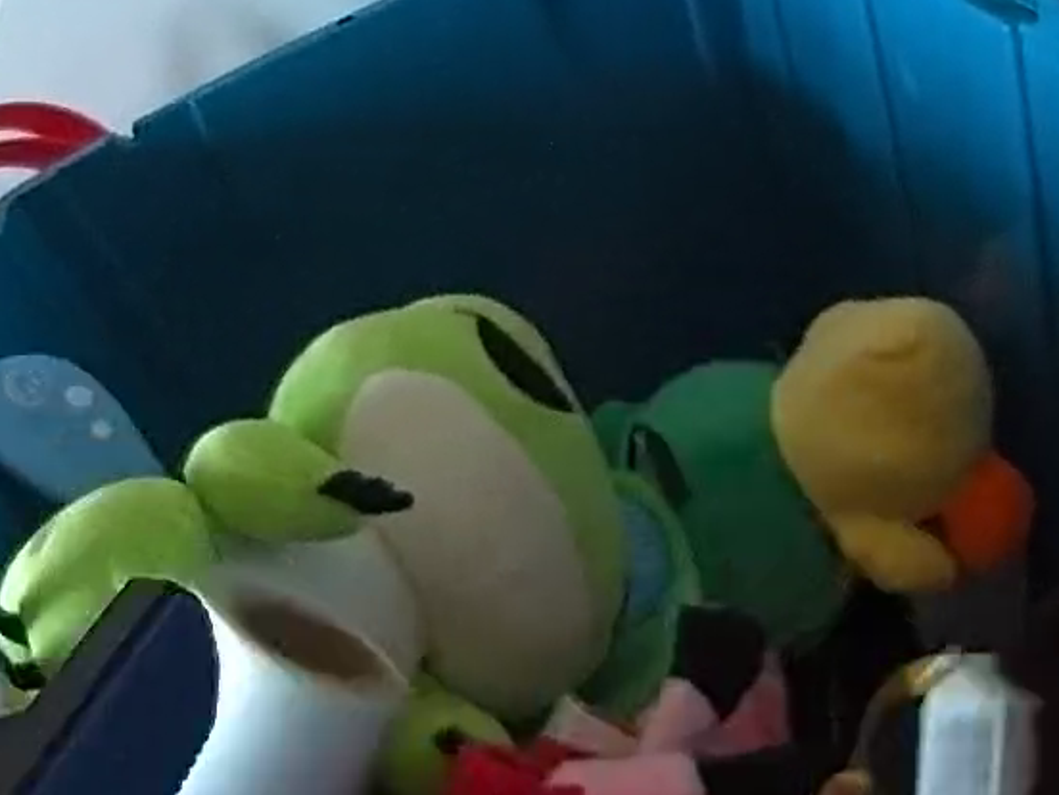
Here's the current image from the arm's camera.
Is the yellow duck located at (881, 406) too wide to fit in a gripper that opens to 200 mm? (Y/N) N
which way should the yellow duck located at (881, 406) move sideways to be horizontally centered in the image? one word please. left
